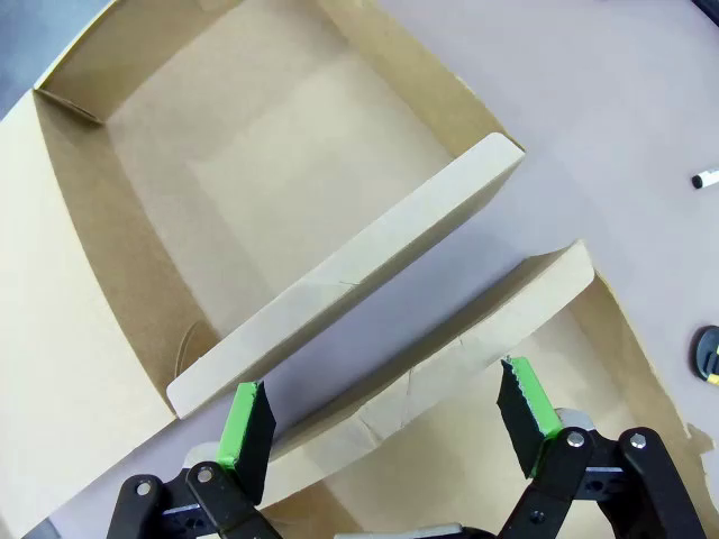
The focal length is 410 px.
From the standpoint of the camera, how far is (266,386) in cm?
24.2

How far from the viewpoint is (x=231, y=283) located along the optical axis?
24.8 centimetres

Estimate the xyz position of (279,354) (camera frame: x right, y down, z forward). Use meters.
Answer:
(-0.035, 0.035, 0.176)

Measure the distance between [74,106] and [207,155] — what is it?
0.118m

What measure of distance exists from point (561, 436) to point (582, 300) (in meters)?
0.126

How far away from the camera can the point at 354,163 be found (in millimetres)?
242

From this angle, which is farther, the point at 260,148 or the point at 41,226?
the point at 260,148

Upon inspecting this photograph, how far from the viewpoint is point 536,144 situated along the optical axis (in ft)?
0.751

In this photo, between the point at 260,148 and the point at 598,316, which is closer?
the point at 598,316

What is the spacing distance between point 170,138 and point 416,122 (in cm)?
17.3

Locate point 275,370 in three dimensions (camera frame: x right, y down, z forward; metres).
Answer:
(-0.051, 0.058, 0.241)

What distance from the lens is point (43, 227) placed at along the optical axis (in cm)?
17.3

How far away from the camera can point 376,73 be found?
24.3 cm

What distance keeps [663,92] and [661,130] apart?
0.035m

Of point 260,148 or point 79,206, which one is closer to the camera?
point 79,206

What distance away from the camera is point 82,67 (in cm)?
20.9

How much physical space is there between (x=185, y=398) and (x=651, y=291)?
10.65 inches

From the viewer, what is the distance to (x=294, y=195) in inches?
9.67

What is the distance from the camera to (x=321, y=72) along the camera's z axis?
9.76 inches

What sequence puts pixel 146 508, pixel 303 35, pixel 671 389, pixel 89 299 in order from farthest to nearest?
pixel 303 35
pixel 671 389
pixel 89 299
pixel 146 508

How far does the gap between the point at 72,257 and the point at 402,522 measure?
247mm

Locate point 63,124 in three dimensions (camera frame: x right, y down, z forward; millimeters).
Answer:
(-200, -103, 211)

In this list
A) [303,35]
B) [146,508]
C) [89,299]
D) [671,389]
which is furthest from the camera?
[303,35]
